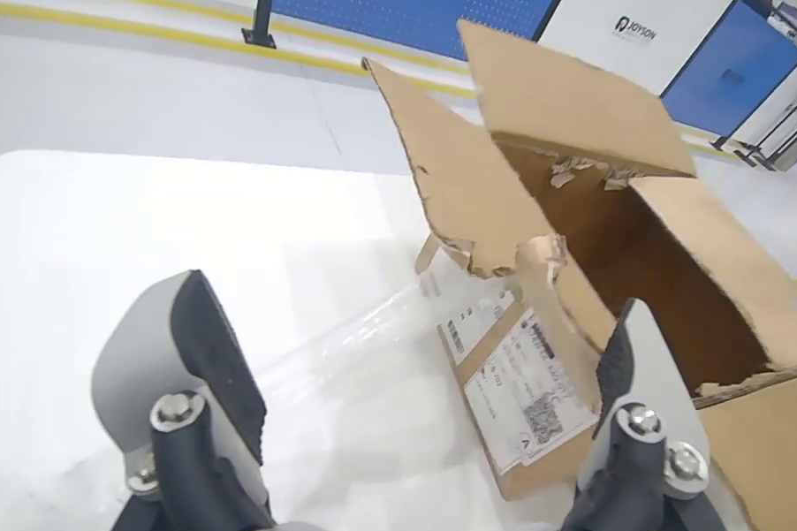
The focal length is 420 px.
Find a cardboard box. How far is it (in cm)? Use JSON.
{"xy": [577, 196], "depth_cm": 41.9}
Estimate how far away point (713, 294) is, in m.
0.450
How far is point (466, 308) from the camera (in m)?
0.354
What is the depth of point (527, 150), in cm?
35.1
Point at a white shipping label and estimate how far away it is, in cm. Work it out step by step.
Pixel: (522, 398)
Edge pixels: (492, 352), (551, 450)
Span in pixels = √((551 − 492)² + (450 − 352)²) = 114 px
Actual span ≈ 7.9 cm
Distance = focal length × actual span ÷ span in pixels = 420 × 7.9 ÷ 114 = 29.1 cm
